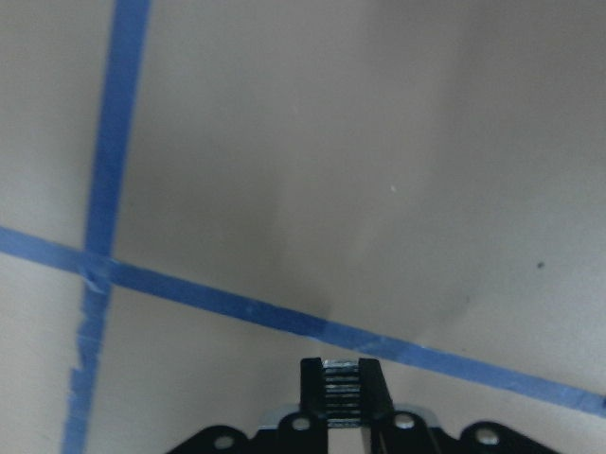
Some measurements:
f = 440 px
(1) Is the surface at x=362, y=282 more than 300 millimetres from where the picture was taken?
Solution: no
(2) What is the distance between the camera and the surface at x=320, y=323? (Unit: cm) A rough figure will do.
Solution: approximately 17 centimetres
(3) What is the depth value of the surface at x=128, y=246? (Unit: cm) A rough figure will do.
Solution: approximately 16 centimetres
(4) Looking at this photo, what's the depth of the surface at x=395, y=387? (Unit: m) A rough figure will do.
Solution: approximately 0.18 metres
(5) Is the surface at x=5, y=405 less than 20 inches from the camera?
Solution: yes
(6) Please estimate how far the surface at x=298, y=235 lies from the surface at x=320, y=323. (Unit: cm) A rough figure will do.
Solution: approximately 4 centimetres
